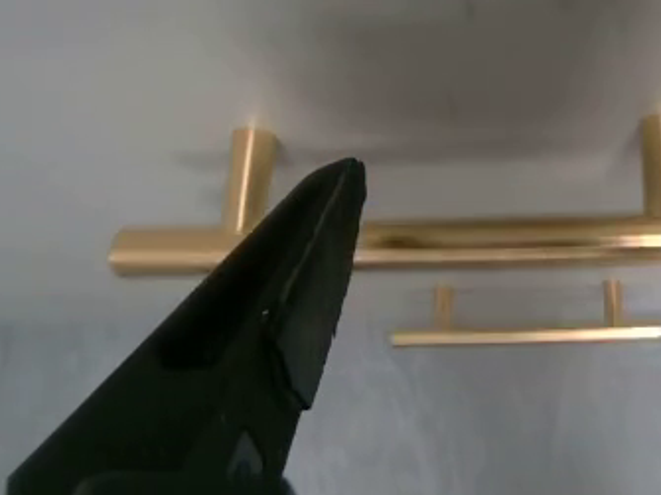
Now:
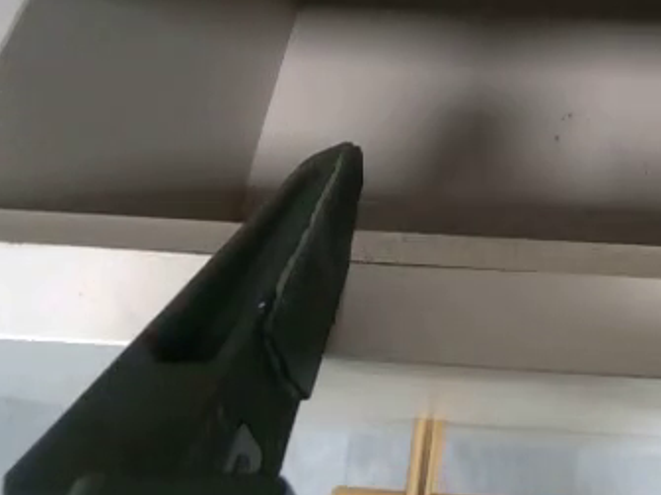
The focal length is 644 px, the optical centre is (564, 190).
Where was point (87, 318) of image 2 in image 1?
out of view
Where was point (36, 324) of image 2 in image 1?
out of view
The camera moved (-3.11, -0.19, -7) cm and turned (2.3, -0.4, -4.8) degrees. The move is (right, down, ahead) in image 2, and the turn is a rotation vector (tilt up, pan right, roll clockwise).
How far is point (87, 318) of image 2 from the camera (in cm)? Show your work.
Same point in image 1: out of view, so can't triangulate
Depth by eye ≈ 12.3 cm
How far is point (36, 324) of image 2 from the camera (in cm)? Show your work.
Same point in image 1: out of view, so can't triangulate
Depth by eye ≈ 12.3 cm
